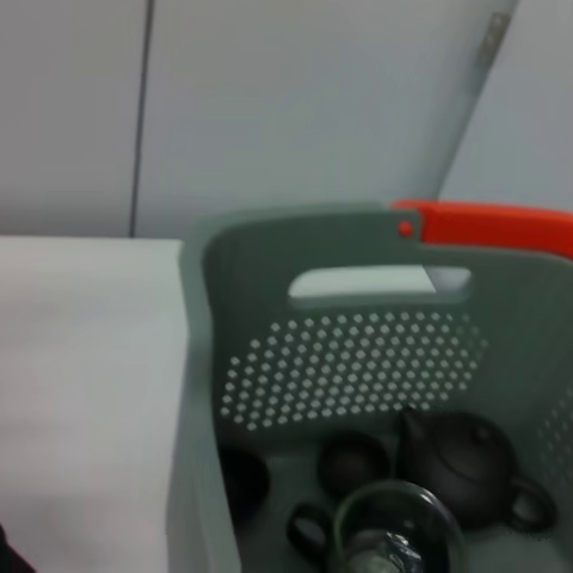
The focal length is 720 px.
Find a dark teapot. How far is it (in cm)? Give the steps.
Position in the image: (458, 456)
Edges: (474, 527), (483, 419)
Apparent size = sqrt((483 - 474)^2 + (527 - 419)^2) = 108 px
Physical size ≈ 6.5 cm
Depth = focal length * physical size / apparent size = 720 * 6.5 / 108 = 43.3 cm
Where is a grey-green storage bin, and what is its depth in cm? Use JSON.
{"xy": [570, 343], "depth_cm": 43.1}
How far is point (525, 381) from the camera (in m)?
0.46
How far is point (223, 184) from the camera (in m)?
0.61
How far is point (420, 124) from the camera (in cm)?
62.3
